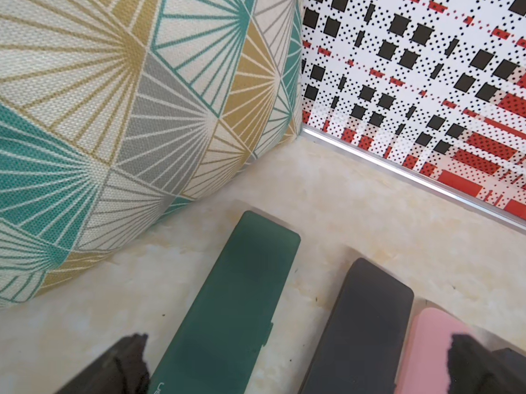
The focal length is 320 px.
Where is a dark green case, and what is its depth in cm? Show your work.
Location: (202, 374)
Endpoints: (182, 322), (256, 359)
Span in pixels = √((256 - 182)² + (359 - 322)²) = 83 px
True span ≈ 6.7 cm
Distance = focal length × true span / span in pixels = 320 × 6.7 / 83 = 25.8 cm
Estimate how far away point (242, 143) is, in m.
0.292
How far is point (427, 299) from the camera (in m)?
0.357
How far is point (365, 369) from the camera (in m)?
0.274
